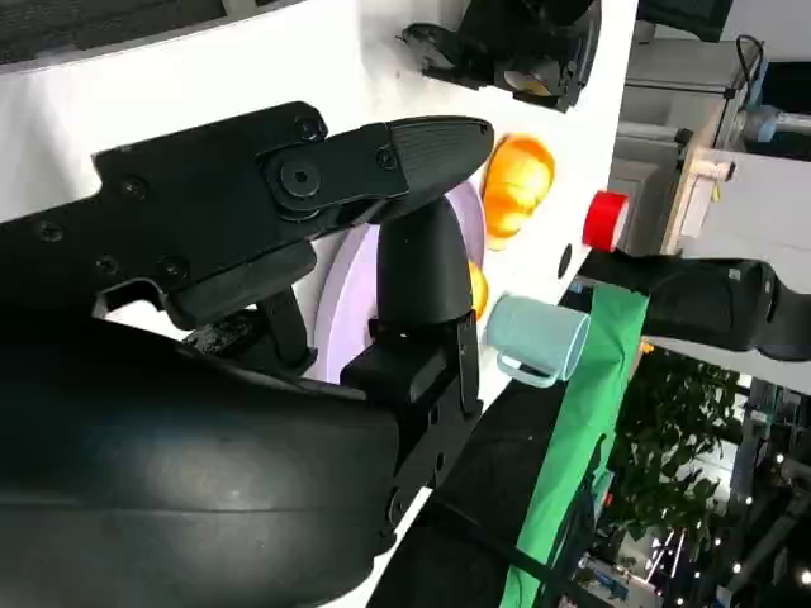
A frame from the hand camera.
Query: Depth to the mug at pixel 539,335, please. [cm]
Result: It's 53 centimetres away.
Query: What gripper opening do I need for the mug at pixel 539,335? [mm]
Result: 115 millimetres wide.
